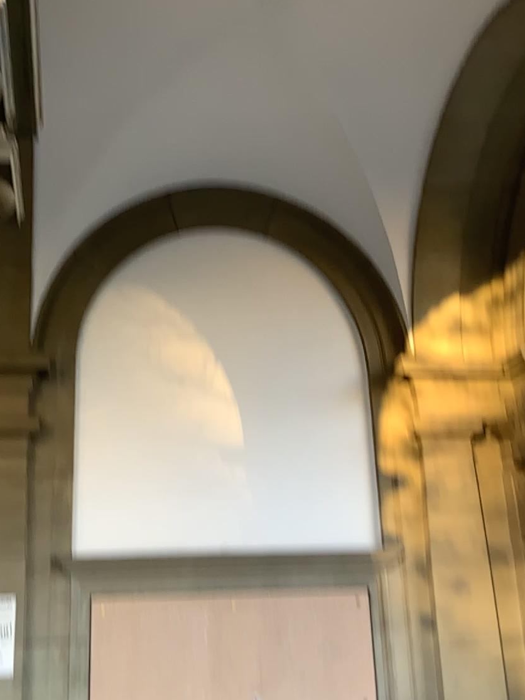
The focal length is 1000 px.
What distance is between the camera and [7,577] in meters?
2.76

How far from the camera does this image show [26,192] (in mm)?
3073

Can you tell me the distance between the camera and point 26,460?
9.41ft

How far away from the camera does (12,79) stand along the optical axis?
275cm
